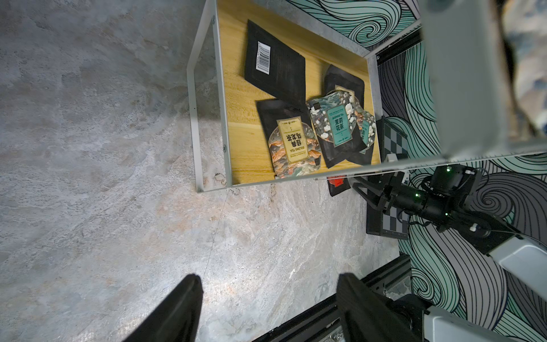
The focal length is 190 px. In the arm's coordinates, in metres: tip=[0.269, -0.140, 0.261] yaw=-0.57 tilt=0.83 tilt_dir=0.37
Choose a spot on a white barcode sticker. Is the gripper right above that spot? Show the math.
White barcode sticker: pixel (263, 55)
Spot straight below the gripper: (183, 232)
Error right in the picture ≈ 0.043 m
Error up in the picture ≈ 0.195 m
Picture right, in the arm's axes = (cos(yaw), sin(yaw)) = (cos(-0.57), sin(-0.57)) = (0.842, -0.540)
Picture up, in the arm's axes = (-sin(yaw), cos(yaw)) = (0.540, 0.842)
Move = error right · picture right + error up · picture up = 0.043 · (0.842, -0.540) + 0.195 · (0.540, 0.842) = (0.142, 0.141) m
Target = tip + move = (0.269, -0.140) + (0.142, 0.141) = (0.411, 0.001) m
Distance to move = √(0.142² + 0.141²) = 0.200 m
Lined up (within 0.02 m)? 0.200 ≥ 0.02, so no
